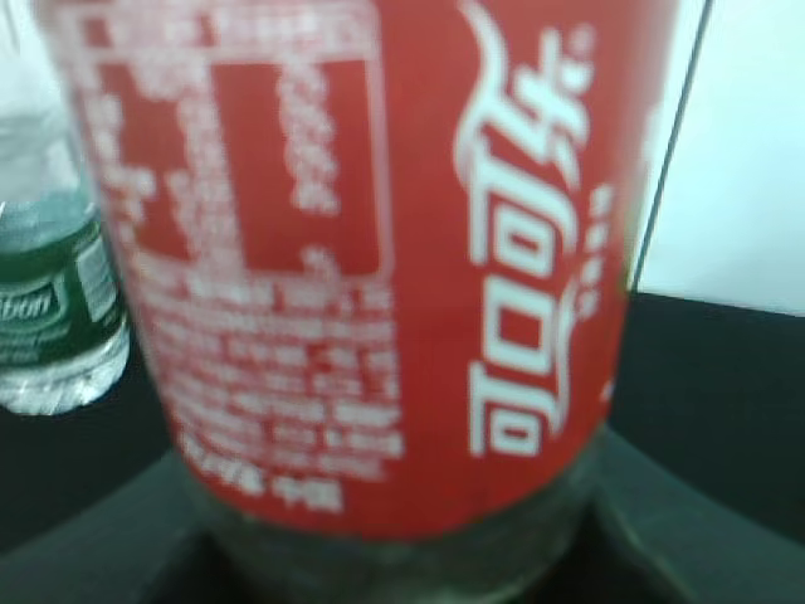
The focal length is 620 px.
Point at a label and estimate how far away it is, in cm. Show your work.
Location: (59, 305)
Edge pixels: (35, 249), (68, 359)
Size in pixels = √((68 - 35)² + (359 - 249)²) = 115 px
Real size ≈ 4.7 cm
Depth = focal length × real size / size in pixels = 620 × 4.7 / 115 = 25.3 cm
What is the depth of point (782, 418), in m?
0.255
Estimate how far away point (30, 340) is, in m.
0.240
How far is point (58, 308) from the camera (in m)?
0.241
